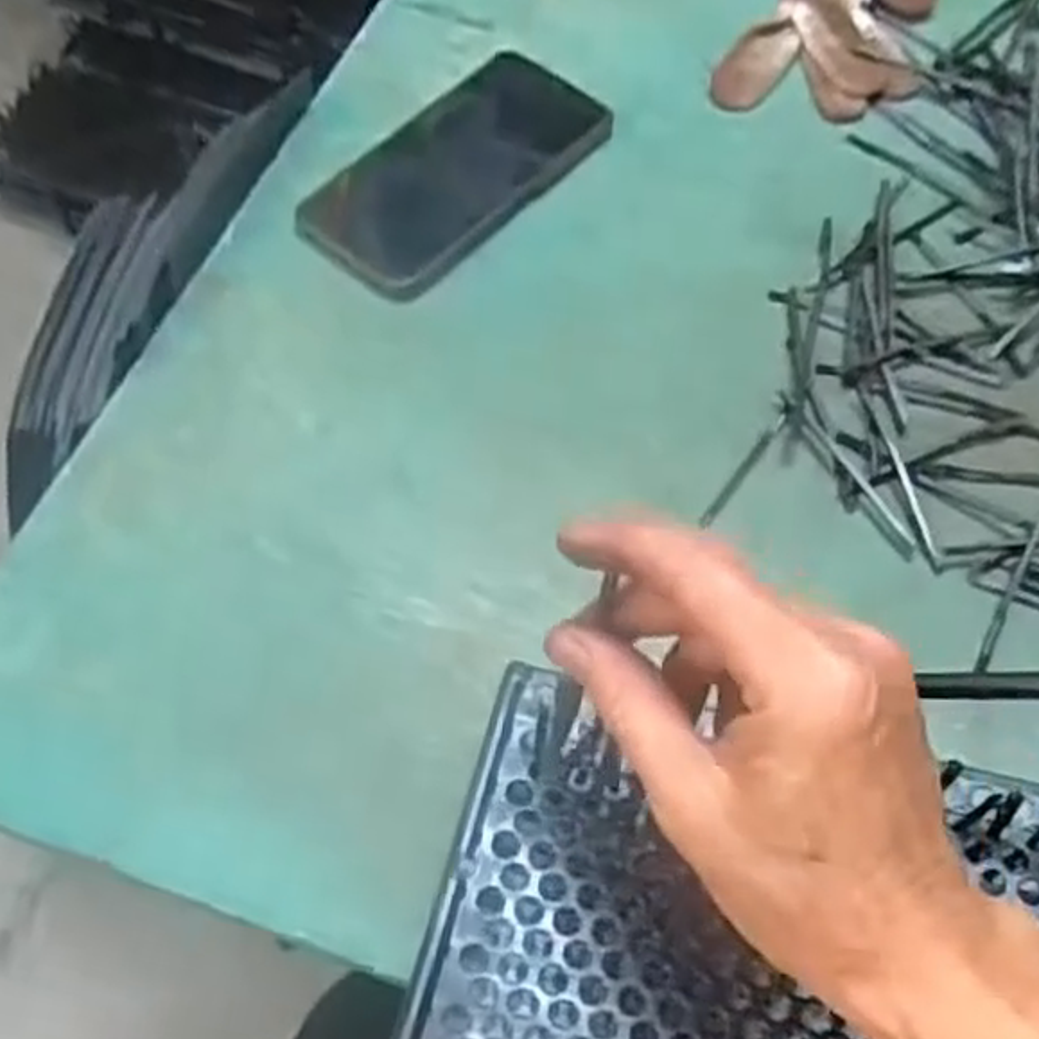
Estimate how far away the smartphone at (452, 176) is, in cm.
60.9
